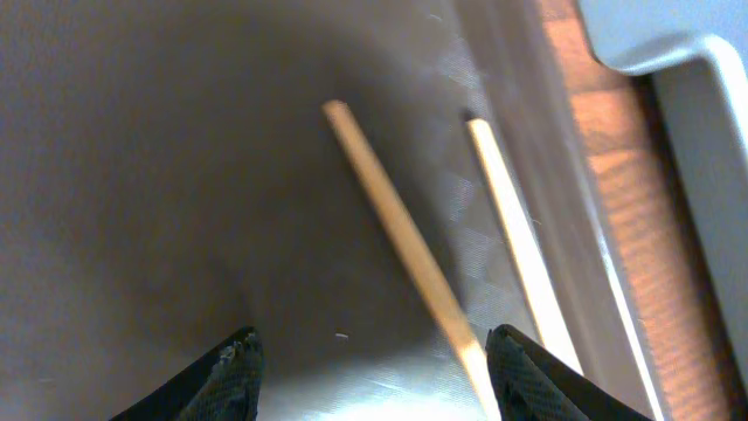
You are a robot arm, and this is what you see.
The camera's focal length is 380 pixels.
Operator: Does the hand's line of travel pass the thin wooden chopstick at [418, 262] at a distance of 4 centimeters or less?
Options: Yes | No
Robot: Yes
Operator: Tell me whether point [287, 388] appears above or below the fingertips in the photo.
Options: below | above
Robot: below
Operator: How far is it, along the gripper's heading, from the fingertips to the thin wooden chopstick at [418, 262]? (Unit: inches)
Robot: 0.8 inches
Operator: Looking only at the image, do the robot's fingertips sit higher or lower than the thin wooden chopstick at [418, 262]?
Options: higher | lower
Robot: lower
